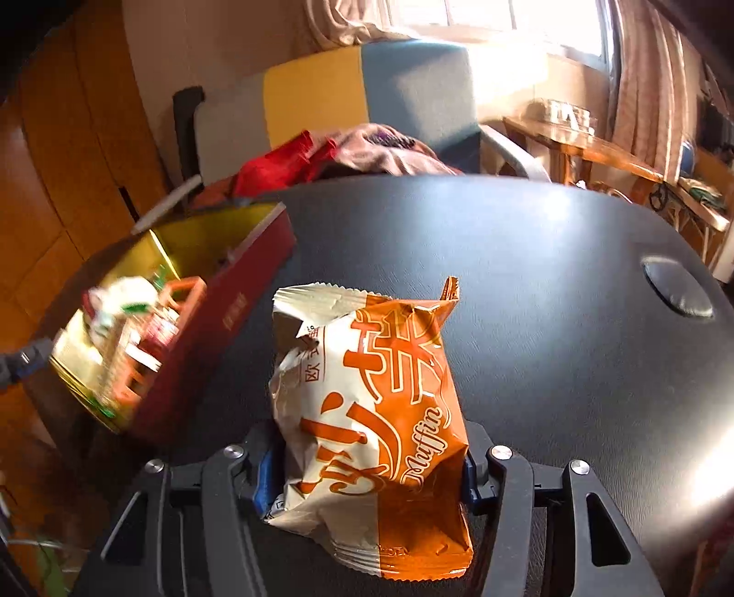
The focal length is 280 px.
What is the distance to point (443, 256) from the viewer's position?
0.269 meters

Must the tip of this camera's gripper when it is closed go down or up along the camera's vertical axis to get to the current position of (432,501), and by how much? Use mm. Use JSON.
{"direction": "down", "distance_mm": 19}

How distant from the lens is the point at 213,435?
0.170 m

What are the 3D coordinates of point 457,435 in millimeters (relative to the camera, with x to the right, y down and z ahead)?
(27, 33, 75)

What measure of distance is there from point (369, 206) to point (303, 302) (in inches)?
11.81

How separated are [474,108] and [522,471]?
1.038 metres

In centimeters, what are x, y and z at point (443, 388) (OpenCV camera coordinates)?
(2.3, 1.9, 7.8)

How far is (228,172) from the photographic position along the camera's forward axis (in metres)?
0.947

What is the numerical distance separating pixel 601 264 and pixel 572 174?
2.503 feet

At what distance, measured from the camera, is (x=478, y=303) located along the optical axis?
222mm

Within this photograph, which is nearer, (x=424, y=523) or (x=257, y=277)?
(x=424, y=523)

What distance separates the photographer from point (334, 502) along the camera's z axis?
6.9 cm

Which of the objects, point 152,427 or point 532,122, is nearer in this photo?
point 152,427

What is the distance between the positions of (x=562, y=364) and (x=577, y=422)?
4.7 centimetres

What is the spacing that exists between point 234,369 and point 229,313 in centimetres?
4.6

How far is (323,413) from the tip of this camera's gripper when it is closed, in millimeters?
60

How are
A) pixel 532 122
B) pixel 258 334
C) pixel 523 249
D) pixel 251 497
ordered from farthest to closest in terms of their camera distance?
pixel 532 122 > pixel 523 249 > pixel 258 334 > pixel 251 497

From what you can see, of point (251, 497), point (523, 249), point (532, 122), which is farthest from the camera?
point (532, 122)

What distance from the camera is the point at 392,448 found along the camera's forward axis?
0.230 feet

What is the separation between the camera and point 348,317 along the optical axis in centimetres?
8.6

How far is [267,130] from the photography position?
82.9cm

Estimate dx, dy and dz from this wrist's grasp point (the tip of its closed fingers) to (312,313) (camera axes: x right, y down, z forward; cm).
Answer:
(-2.1, -3.9, -2.5)

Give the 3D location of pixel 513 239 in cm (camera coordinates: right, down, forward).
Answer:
(16.6, -9.3, 27.8)

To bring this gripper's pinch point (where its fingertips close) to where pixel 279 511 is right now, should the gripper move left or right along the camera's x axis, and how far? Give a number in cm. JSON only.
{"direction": "left", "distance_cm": 2.6}

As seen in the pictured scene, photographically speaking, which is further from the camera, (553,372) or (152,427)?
(553,372)

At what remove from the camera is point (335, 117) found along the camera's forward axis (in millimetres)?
783
